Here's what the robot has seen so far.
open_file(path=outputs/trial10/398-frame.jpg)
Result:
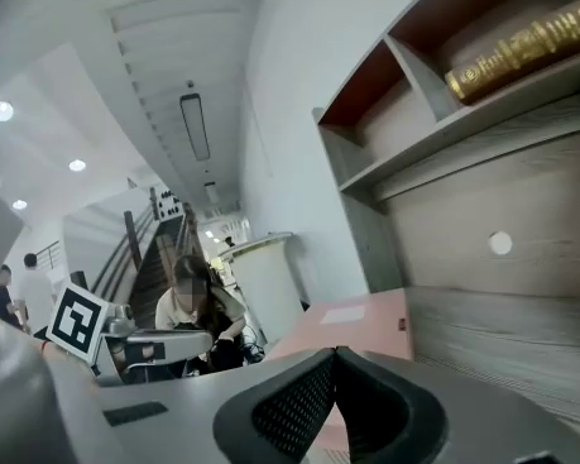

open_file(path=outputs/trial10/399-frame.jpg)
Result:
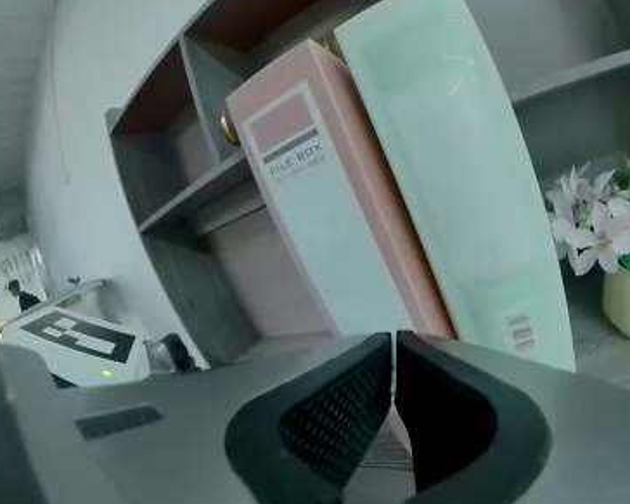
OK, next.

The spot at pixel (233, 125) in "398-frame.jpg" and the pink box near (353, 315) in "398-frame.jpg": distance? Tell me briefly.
Approximately 3.053 m.
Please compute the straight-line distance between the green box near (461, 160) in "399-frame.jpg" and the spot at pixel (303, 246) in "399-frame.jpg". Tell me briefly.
It comes to 0.089 m.
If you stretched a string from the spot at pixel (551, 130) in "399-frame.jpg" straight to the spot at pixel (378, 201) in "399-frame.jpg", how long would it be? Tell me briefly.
Approximately 0.313 m.
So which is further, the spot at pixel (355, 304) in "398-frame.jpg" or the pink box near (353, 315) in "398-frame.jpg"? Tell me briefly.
It's the spot at pixel (355, 304) in "398-frame.jpg".
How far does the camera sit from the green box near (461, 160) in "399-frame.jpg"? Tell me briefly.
Estimated at 0.088 m.
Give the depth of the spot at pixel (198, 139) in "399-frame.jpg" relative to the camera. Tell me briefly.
Around 0.526 m.
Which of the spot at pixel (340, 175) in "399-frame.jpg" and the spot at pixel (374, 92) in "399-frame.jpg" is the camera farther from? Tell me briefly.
That's the spot at pixel (340, 175) in "399-frame.jpg".
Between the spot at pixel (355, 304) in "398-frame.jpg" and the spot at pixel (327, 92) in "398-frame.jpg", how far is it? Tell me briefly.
That's roughly 0.748 m.
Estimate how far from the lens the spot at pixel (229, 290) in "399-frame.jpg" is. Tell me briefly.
About 0.639 m.
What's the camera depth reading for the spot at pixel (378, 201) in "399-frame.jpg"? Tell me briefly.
0.111 m, roughly.
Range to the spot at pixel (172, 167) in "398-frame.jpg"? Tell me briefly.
I'd say 3.021 m.
